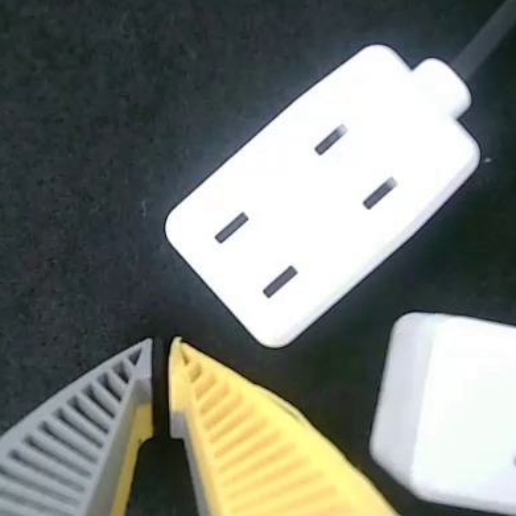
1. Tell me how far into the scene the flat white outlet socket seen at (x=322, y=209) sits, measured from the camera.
approx. 97mm
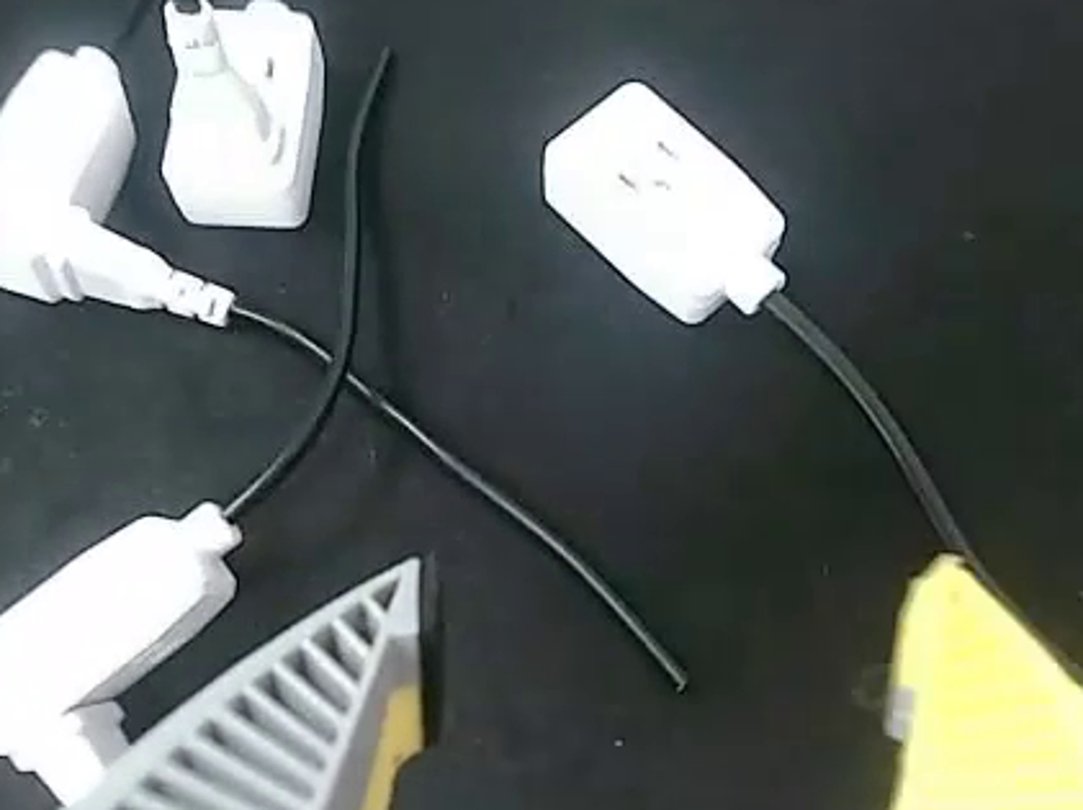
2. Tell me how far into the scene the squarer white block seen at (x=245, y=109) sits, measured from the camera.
approx. 255mm
